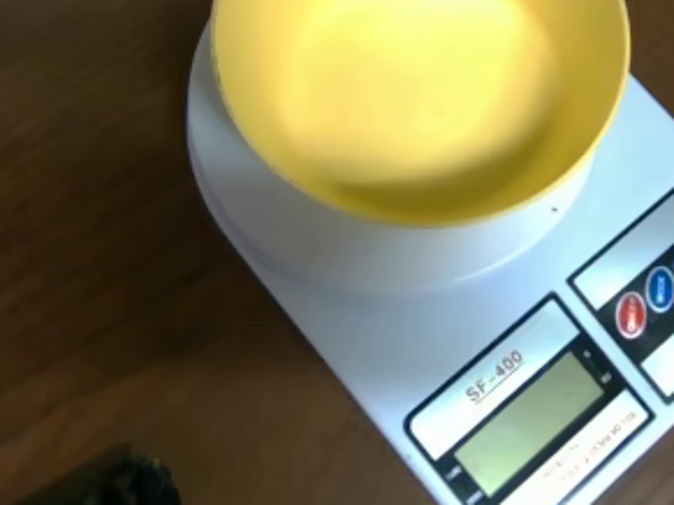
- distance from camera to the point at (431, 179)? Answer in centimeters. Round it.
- 25 cm
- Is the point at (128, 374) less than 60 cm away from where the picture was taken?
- Yep
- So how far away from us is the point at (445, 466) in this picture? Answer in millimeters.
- 243 mm
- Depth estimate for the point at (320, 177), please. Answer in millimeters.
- 239 mm
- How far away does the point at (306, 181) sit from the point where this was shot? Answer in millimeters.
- 220 mm
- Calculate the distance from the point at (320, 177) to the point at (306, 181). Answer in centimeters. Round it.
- 2 cm
